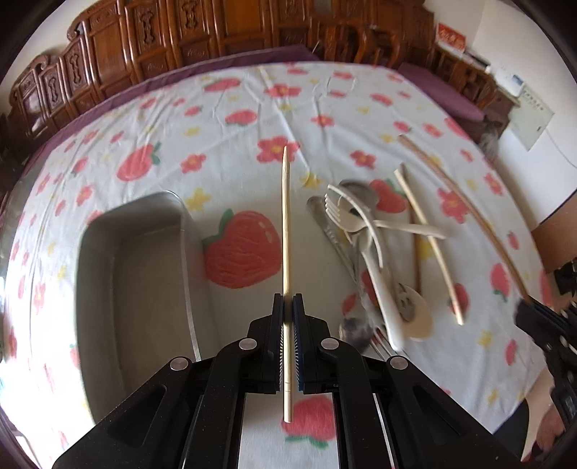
- distance from camera to the tray located at (133,289)? No need to be exact. Use a full sentence.
- As far as I can tell, the tray located at (133,289) is 7 in from the camera.
- Tell which is farther away: the surface at (344,398) or the surface at (368,257). Use a full sentence.
- Looking at the surface at (344,398) and the surface at (368,257), the one further back is the surface at (368,257).
- Find the distance between the surface at (292,256) and the tray located at (133,289). No need to be exact. Use a full sentence.
- The distance from the surface at (292,256) to the tray located at (133,289) is 6 in.
- Between the surface at (292,256) and the surface at (192,105), which is further from where the shot was taken? Use a full sentence.
- Of the surface at (192,105) and the surface at (292,256), the one farther from the camera is the surface at (192,105).
- Give me the range from the camera to the surface at (305,170). No need to be exact. Use a full sentence.
- The scene depth at the surface at (305,170) is 10 in.
- Could you figure out which of the surface at (123,112) and the surface at (472,224) is farther away? Use a full sentence.
- Between the surface at (472,224) and the surface at (123,112), the one that lies farther from the camera is the surface at (123,112).
